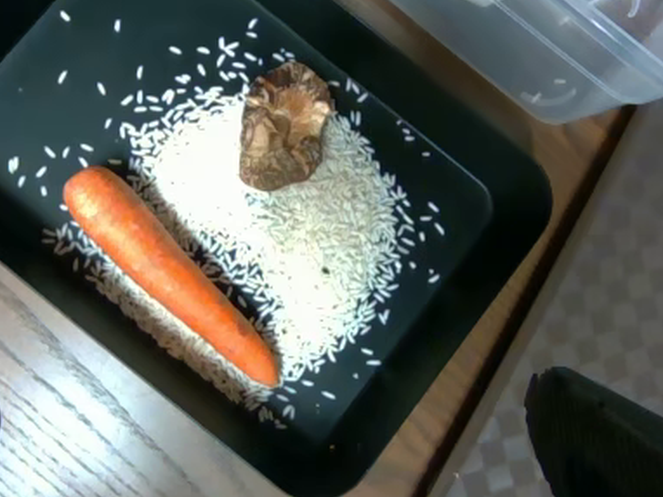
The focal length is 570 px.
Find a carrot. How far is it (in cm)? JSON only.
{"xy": [111, 214], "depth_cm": 25.3}
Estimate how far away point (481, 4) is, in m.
0.250
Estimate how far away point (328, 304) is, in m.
0.284
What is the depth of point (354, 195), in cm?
28.8
